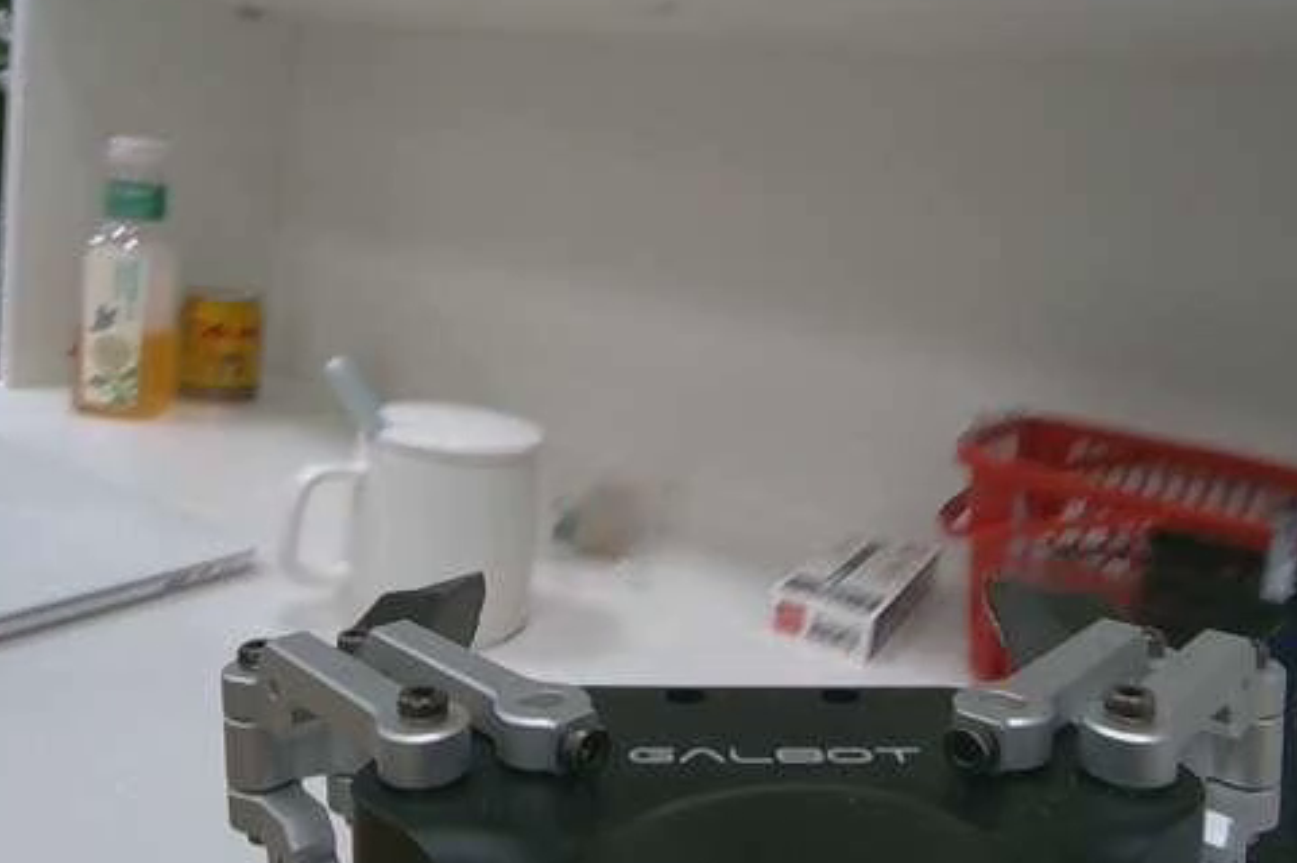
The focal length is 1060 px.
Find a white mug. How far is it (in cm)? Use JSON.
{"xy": [443, 486], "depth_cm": 46.4}
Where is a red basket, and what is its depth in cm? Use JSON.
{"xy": [1061, 508], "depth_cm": 47.8}
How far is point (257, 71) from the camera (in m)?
0.947
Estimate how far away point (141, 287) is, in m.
0.757
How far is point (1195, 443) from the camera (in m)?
0.610
